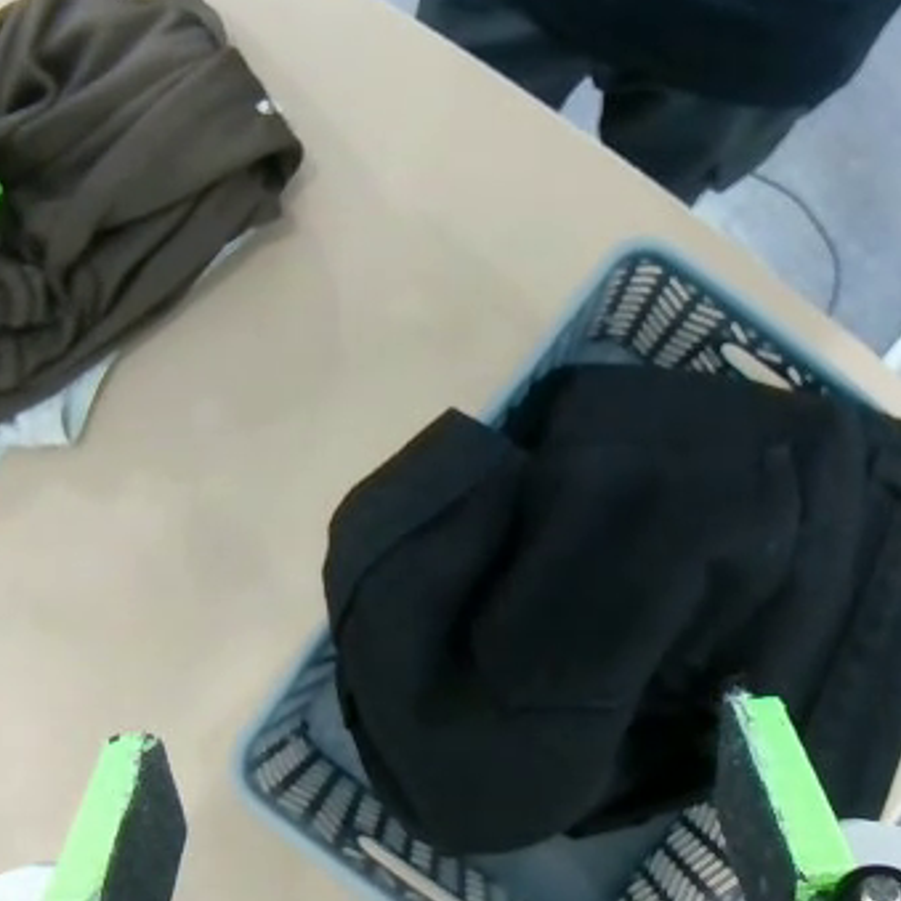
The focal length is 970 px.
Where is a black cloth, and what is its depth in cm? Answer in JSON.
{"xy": [554, 588], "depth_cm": 35.6}
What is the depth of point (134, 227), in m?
0.453
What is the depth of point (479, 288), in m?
0.533
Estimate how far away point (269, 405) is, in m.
0.521
